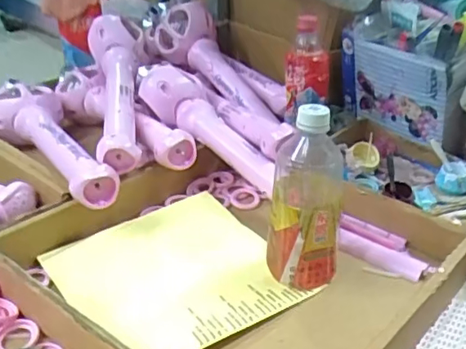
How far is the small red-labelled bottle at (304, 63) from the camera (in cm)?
78.5
